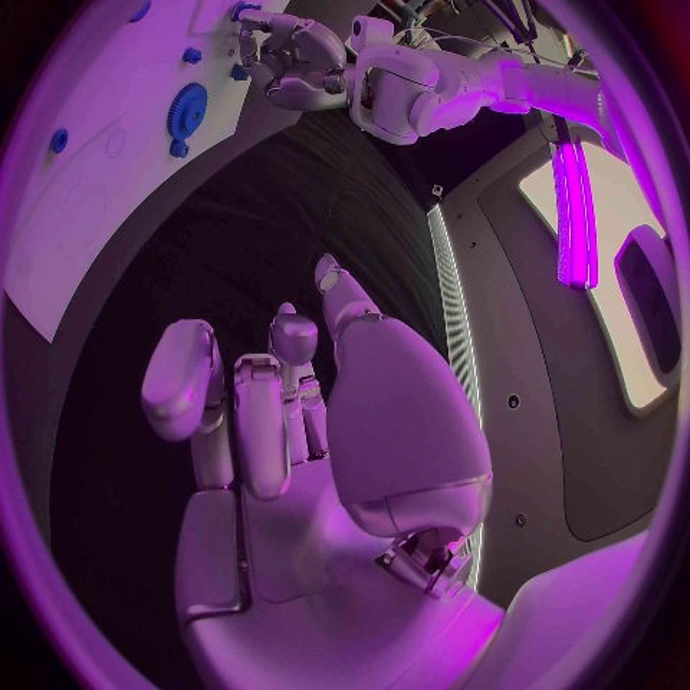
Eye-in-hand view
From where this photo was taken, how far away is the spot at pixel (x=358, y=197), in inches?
It's roughly 52.9 in from the lens.
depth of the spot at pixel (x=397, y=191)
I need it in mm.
I'd estimate 1944 mm.
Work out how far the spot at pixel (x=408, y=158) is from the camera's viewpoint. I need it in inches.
Around 88.8 in.
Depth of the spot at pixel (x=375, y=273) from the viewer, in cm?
I'd say 119.6 cm.
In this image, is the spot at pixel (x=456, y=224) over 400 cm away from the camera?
no
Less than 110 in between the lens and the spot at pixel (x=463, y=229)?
yes
